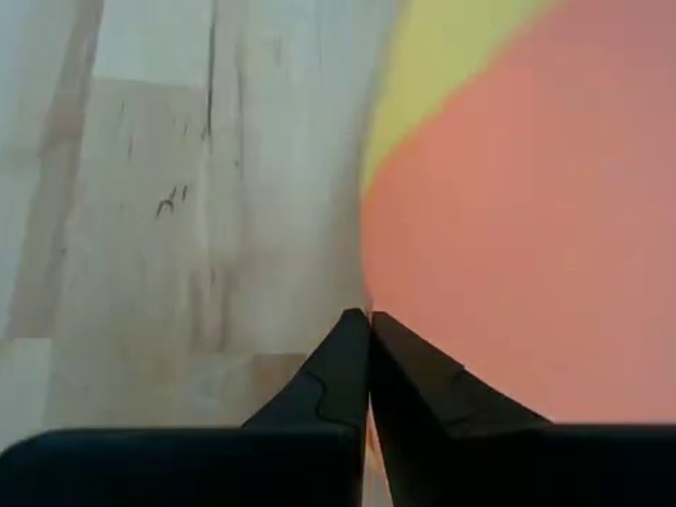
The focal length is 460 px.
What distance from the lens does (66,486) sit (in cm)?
3.4

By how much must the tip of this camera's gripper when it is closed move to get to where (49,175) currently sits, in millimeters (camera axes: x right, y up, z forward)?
(-110, 47, 50)

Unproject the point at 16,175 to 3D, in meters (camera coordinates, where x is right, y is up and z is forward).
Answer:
(-0.113, 0.027, 0.157)

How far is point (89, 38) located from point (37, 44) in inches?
0.73

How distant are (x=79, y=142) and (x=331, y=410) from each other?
153mm

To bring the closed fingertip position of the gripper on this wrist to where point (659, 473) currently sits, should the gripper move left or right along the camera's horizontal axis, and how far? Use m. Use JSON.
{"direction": "right", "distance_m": 0.017}

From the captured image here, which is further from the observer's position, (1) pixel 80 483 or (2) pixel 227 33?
(2) pixel 227 33

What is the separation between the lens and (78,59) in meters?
0.17

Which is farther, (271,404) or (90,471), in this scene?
(271,404)

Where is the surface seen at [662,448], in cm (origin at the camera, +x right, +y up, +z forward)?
(2.5, -1.5, 3.5)

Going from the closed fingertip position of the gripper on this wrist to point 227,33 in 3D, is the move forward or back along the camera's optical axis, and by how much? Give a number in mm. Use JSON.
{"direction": "forward", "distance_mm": 79}

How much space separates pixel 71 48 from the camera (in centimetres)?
17.2

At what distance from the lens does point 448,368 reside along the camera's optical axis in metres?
0.07

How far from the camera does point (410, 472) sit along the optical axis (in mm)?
71

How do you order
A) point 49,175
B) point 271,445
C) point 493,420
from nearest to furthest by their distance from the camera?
1. point 271,445
2. point 493,420
3. point 49,175

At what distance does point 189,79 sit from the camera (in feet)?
0.59

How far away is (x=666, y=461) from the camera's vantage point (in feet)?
0.12

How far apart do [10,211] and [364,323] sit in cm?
13.5

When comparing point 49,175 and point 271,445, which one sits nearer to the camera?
point 271,445

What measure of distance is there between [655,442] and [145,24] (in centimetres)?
20.7

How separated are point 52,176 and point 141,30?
6.9 cm

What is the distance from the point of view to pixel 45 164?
0.16 meters

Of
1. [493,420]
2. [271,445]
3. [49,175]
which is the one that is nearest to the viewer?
[271,445]

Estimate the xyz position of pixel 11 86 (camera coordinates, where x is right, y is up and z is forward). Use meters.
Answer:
(-0.120, 0.061, 0.164)

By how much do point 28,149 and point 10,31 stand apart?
50 millimetres

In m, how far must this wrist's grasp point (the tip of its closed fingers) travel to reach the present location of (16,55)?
0.17

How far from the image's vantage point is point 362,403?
0.208 feet
